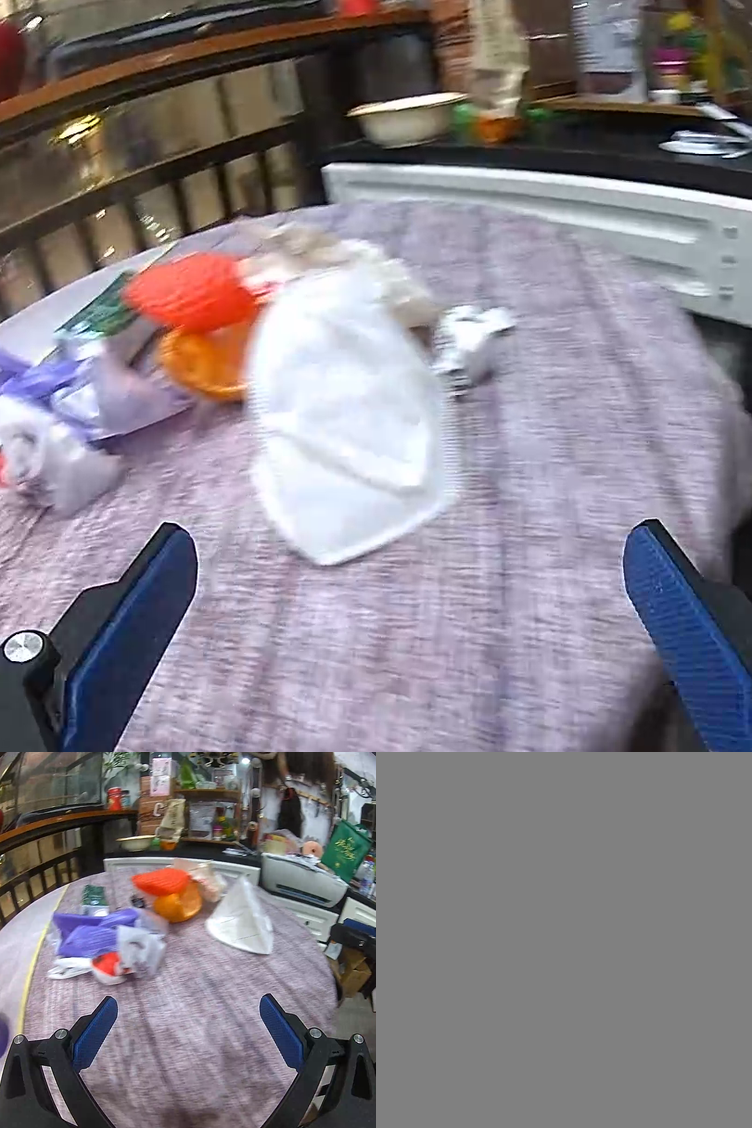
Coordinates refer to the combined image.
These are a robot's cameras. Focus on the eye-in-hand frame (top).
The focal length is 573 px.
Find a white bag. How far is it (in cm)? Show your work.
Pixel: (347, 416)
Opposite edges: (276, 299), (398, 537)
Size in pixels = sqrt((398 - 276)^2 + (537 - 299)^2) = 267 px
True size: about 11.1 cm
Depth = focal length * true size / size in pixels = 573 * 11.1 / 267 = 23.8 cm
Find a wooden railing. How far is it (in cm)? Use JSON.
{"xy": [41, 148], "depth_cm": 118.2}
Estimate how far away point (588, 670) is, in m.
0.16
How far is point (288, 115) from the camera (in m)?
1.61
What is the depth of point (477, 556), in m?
0.21
